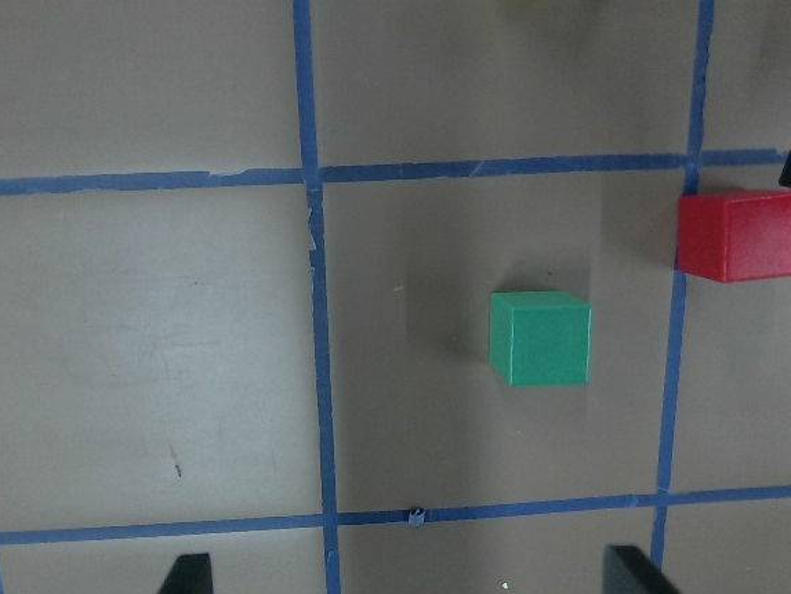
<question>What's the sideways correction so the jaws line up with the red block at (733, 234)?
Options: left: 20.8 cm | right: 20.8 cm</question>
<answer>right: 20.8 cm</answer>
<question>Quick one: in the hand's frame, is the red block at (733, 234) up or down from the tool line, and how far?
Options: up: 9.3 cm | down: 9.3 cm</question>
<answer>up: 9.3 cm</answer>
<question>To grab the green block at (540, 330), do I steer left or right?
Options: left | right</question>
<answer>right</answer>
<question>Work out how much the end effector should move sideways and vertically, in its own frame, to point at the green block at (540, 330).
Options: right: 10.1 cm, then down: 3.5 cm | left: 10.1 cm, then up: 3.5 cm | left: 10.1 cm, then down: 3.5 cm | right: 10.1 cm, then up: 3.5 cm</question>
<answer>right: 10.1 cm, then up: 3.5 cm</answer>
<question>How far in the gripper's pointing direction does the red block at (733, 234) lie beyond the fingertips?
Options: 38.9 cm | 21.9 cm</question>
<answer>21.9 cm</answer>
